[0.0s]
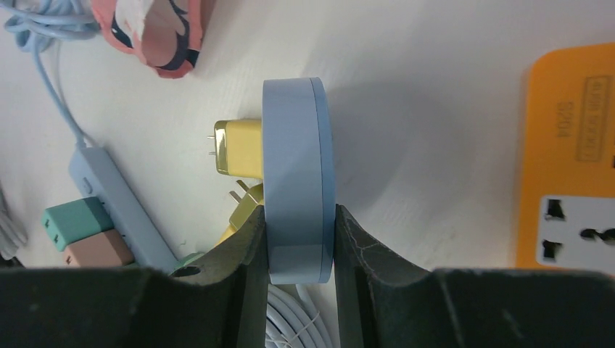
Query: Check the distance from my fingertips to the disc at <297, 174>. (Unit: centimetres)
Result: about 3.4 cm
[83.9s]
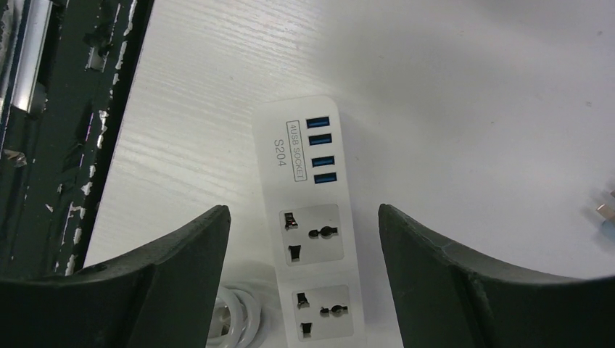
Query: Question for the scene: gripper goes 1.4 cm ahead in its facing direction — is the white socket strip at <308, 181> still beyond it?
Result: yep
